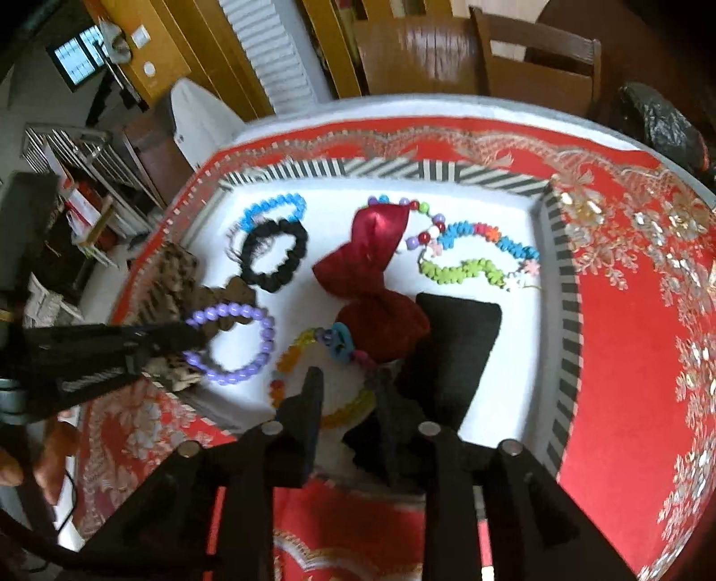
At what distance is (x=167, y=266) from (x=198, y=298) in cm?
4.1

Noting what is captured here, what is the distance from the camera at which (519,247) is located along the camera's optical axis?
0.170m

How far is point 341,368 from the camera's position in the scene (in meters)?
0.171

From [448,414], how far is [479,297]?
0.278ft

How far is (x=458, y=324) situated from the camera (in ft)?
0.438

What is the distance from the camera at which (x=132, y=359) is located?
0.314 feet

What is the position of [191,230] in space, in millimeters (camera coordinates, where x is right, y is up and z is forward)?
(-162, 78, 247)

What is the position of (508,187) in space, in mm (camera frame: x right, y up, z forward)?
(130, 95, 177)

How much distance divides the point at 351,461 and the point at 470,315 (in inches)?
4.15

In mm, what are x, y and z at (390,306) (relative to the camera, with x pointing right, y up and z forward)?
(25, 0, 152)

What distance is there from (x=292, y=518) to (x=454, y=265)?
204 mm

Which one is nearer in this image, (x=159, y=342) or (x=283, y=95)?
(x=159, y=342)

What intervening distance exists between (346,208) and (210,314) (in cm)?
14.6

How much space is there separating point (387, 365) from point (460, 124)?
0.317 meters

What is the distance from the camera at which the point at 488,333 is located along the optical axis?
0.425 feet

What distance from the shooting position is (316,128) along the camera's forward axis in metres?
0.346

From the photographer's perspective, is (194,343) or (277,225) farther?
(277,225)

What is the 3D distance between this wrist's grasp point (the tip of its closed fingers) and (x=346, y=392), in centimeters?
3.8

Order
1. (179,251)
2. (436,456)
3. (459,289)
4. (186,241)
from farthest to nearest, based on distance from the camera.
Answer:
1. (186,241)
2. (179,251)
3. (459,289)
4. (436,456)

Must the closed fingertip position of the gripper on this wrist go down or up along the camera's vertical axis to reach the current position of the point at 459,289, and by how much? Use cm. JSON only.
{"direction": "up", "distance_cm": 4.7}

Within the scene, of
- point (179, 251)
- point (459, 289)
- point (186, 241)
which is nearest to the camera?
point (459, 289)

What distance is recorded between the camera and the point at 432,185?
0.208 meters

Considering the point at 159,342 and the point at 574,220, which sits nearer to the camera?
the point at 159,342

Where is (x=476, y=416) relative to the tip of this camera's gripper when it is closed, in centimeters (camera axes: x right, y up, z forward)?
(7.4, -2.7, 0.7)

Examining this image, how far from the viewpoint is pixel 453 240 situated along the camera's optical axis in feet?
0.623

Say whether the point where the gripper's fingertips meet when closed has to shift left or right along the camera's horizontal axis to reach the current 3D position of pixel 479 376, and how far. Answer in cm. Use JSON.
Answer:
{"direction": "right", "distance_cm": 6.8}

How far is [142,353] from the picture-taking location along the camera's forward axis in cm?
10.7
